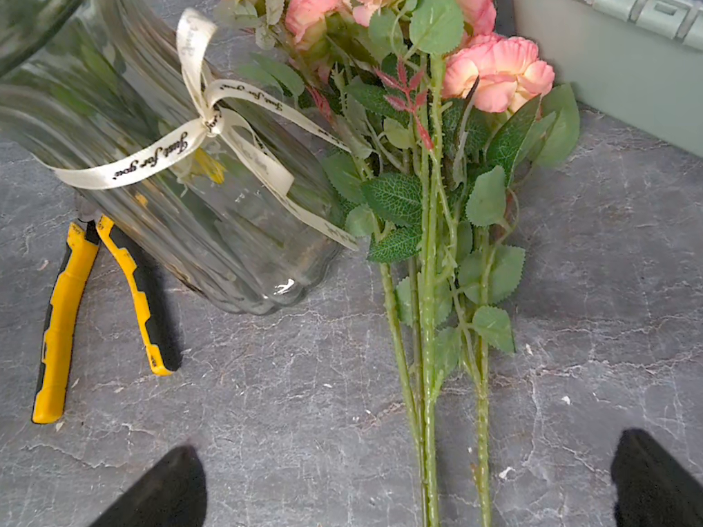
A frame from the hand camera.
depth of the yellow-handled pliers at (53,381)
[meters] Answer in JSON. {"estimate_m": 0.292}
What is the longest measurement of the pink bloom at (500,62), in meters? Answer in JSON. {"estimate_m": 0.064}
